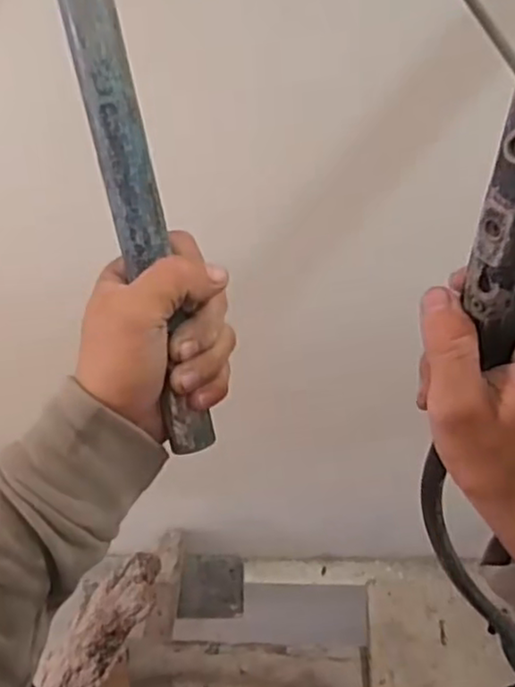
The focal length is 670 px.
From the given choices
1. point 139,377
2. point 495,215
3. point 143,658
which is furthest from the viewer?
point 143,658

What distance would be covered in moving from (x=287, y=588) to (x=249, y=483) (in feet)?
0.537

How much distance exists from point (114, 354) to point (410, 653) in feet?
1.961

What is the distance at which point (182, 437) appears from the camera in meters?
0.372

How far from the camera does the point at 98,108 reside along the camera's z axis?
0.339 meters

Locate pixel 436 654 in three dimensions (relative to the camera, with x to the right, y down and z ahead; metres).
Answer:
(0.206, 0.360, 0.743)

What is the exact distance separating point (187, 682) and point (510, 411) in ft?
1.847

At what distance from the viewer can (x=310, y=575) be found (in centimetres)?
93.3

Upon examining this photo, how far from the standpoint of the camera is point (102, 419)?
0.342 m

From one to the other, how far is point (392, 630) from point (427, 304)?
0.539 metres

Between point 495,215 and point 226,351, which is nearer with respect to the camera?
point 495,215

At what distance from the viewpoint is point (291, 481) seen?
3.018 ft

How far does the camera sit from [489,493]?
1.086 ft

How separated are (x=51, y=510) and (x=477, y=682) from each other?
595 mm

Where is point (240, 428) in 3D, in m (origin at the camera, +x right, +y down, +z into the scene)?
(-0.024, 0.121, 0.902)

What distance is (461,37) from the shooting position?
0.538 metres

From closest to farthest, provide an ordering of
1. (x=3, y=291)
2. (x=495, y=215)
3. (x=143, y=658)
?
(x=495, y=215) → (x=143, y=658) → (x=3, y=291)

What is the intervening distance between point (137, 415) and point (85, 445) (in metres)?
0.031

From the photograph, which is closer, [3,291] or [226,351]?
[226,351]

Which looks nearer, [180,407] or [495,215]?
[495,215]

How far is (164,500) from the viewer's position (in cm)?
91.2

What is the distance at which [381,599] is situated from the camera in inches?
30.80

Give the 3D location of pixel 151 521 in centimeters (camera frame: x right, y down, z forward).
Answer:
(-14.8, 25.2, 91.1)
